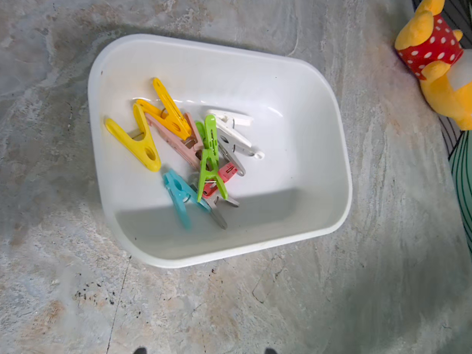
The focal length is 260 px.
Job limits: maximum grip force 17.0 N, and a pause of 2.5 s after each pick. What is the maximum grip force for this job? 17.0 N
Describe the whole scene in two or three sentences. A white plastic tub with rounded corners sits on a mottled grey surface. Inside it is a loose pile of clothespins in yellow, green, blue, pink, red, white and grey. Part of a yellow toy-like figure with a red and white polka-dot piece shows in the top right corner.
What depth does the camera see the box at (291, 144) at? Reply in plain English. Somewhere near 0.327 m.
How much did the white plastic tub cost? I can't tell the tub's price from the photo.
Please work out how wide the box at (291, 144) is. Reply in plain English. I'd say 0.167 m.
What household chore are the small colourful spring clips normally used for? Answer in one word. Laundry
